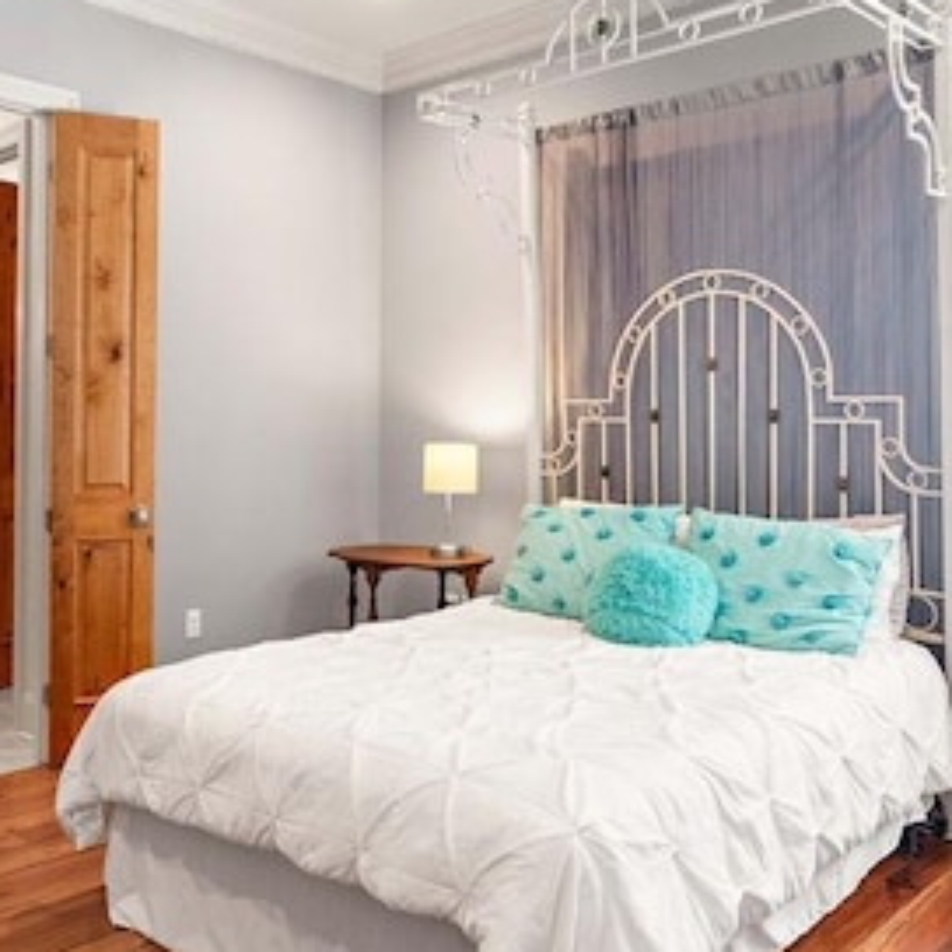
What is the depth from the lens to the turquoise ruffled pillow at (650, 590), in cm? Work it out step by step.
Opposite edges: (585, 597), (718, 597)
Real span across the view ≈ 39.1 cm
Apparent span = 718 − 585 = 133 px
Focal length ≈ 1110 px
Depth = focal length × real span ÷ apparent span = 1110 × 39.1 ÷ 133 = 326.3 cm
